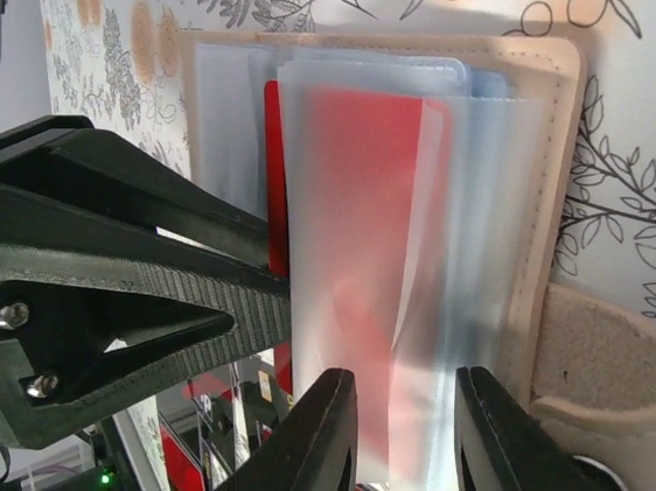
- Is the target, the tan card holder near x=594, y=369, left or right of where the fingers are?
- Right, judging by the image.
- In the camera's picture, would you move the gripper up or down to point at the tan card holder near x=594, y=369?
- Camera frame says up.
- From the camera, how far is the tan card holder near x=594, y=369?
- Around 83 millimeters.
